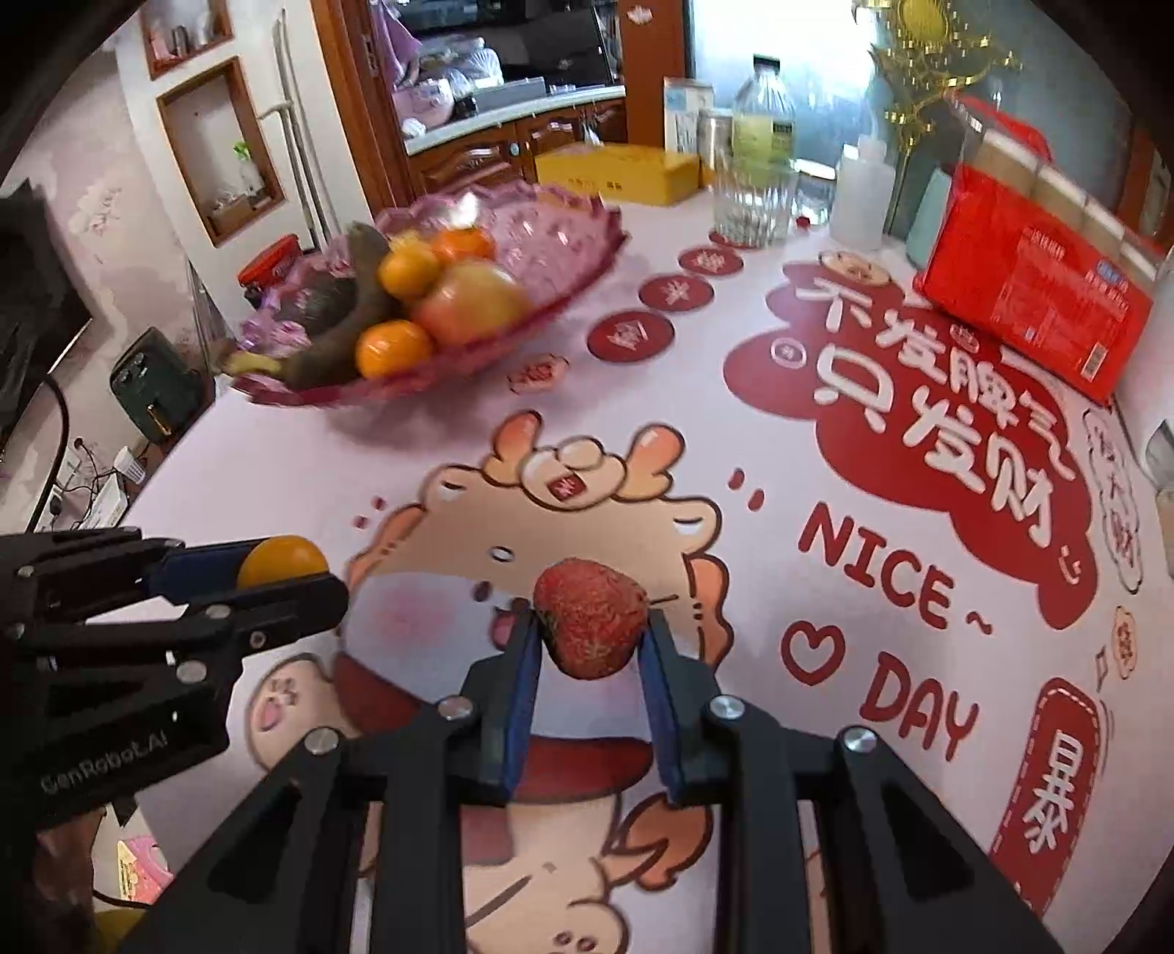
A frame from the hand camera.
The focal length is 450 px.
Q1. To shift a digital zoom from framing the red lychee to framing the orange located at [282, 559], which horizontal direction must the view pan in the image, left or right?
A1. left

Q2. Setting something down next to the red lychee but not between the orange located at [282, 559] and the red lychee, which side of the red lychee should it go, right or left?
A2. right

